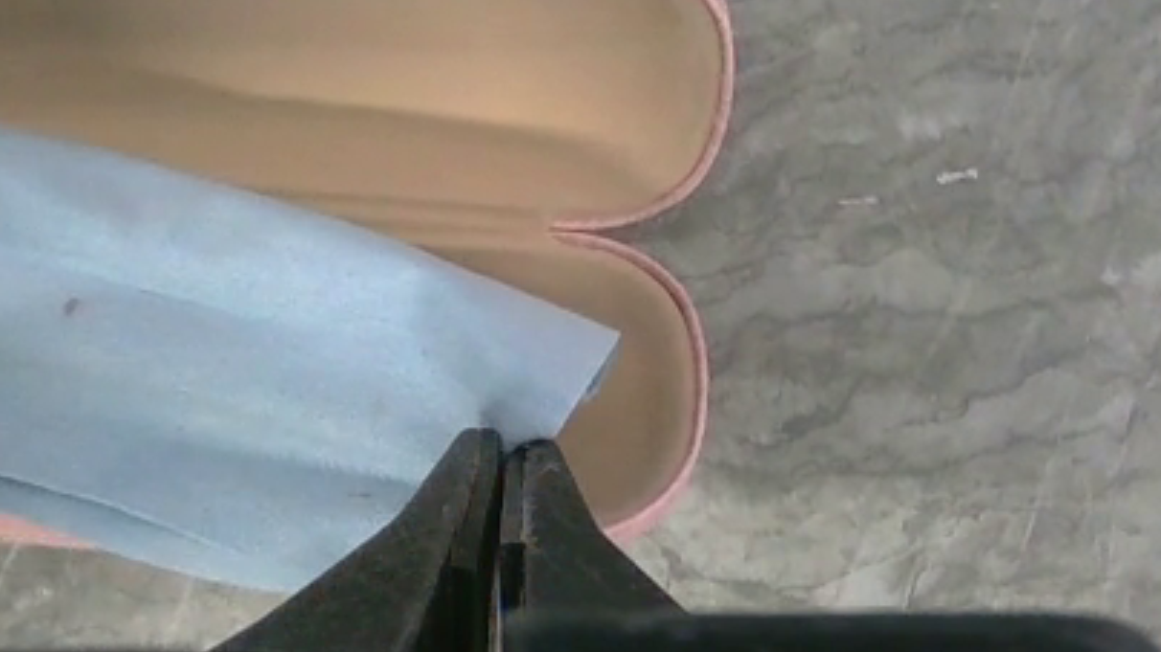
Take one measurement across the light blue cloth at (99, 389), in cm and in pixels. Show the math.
Physical size ≈ 5.5 cm
Opposite edges: (59, 530), (161, 171)
Apparent size = √((161 − 59)² + (530 − 171)²) = 373 px
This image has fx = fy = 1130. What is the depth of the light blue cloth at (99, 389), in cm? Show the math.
Depth = focal length × physical size / apparent size = 1130 × 5.5 / 373 = 16.7 cm
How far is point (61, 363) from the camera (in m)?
0.16
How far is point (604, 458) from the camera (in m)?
0.18
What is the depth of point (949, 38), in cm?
19.3
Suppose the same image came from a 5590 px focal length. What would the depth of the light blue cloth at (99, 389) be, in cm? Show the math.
Depth = focal length × physical size / apparent size = 5590 × 5.5 / 373 = 82.4 cm
